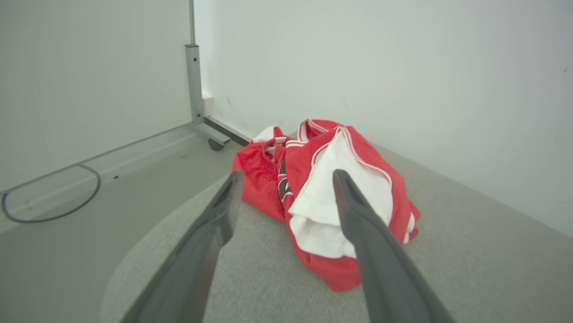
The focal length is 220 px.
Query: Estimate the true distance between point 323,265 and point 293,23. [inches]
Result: 26.9in
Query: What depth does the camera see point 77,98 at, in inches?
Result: 22.3in
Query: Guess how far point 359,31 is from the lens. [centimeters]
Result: 55.8cm
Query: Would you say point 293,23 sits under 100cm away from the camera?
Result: Yep
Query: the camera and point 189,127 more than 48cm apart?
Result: Yep
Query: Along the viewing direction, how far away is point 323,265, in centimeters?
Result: 20.8cm
